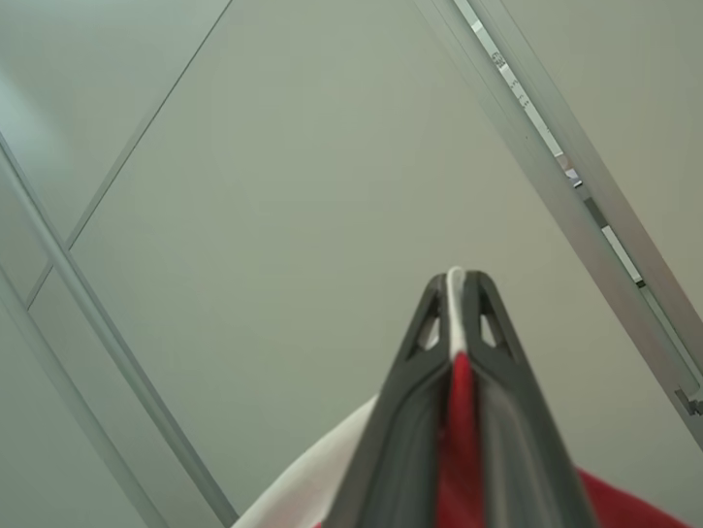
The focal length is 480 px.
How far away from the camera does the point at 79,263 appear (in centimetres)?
103.5

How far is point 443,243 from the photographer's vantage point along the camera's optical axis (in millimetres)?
575

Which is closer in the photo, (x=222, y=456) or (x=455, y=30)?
(x=455, y=30)

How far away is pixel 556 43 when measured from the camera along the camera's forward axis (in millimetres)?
437

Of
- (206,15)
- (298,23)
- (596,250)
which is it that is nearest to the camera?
(596,250)

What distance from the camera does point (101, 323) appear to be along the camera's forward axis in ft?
3.424

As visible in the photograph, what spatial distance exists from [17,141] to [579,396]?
111.0 centimetres

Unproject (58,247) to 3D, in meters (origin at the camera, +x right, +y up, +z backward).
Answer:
(-0.564, 0.035, -1.050)

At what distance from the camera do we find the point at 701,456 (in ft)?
1.530

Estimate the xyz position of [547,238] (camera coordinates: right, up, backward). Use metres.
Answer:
(0.216, 0.028, -0.499)

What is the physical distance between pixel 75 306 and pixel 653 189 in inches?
41.34

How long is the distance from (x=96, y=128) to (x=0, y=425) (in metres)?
0.586

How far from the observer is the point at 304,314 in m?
0.742

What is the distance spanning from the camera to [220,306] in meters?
0.841

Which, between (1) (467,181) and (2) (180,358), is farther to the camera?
(2) (180,358)

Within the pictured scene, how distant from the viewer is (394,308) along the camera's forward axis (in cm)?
64.5

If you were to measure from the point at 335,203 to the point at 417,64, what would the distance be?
21.1 cm

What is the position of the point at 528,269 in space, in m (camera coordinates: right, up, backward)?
(0.202, -0.007, -0.522)

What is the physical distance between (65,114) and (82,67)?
10.5 centimetres

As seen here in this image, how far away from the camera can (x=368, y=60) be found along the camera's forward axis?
0.562 metres

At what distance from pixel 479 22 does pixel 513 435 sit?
50.7 cm

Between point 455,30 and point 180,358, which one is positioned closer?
point 455,30

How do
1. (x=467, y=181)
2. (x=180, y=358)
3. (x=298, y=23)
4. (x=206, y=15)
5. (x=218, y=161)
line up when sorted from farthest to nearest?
(x=180, y=358) > (x=218, y=161) > (x=206, y=15) > (x=298, y=23) > (x=467, y=181)
